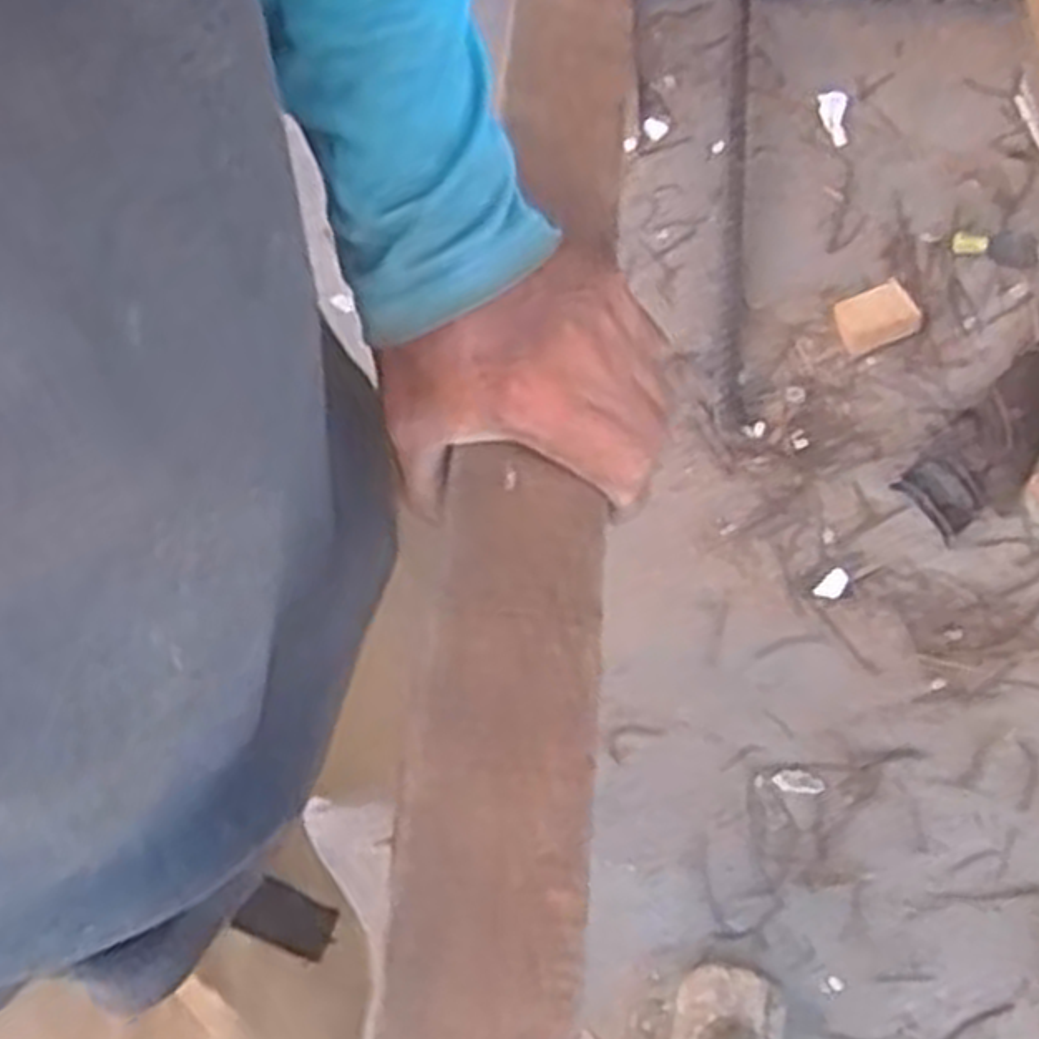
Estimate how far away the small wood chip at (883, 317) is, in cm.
152.3
